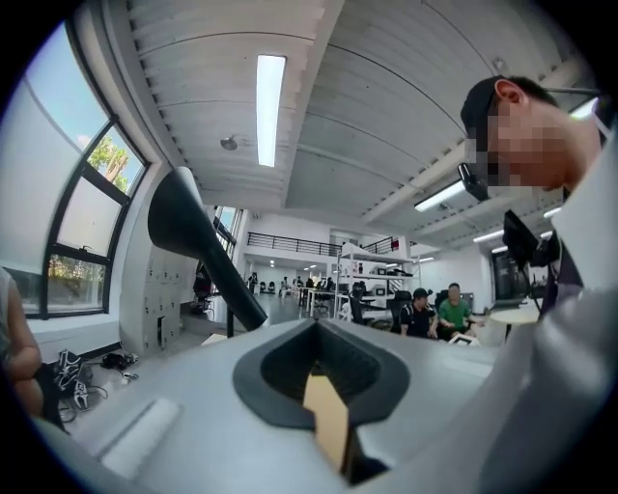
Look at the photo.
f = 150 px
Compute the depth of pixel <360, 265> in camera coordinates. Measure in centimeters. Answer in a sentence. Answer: Looking through the camera, pixel <360, 265> is about 286.9 cm away.
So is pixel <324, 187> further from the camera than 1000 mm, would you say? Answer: Yes
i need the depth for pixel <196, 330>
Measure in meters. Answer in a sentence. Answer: Along the camera's viewing axis, pixel <196, 330> is 2.021 m out.
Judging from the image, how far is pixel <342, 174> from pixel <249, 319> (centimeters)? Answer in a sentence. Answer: The Euclidean distance from pixel <342, 174> to pixel <249, 319> measures 233.2 cm.
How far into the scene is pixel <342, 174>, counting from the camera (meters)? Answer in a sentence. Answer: The depth of pixel <342, 174> is 2.103 m.
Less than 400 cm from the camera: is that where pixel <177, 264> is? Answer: Yes
